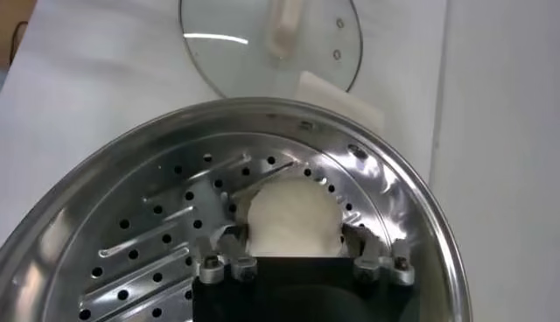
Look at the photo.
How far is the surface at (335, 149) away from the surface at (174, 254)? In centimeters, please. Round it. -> 15 centimetres.
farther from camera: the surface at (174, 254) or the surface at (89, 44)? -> The surface at (89, 44).
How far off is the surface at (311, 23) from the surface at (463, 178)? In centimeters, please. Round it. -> 37 centimetres.
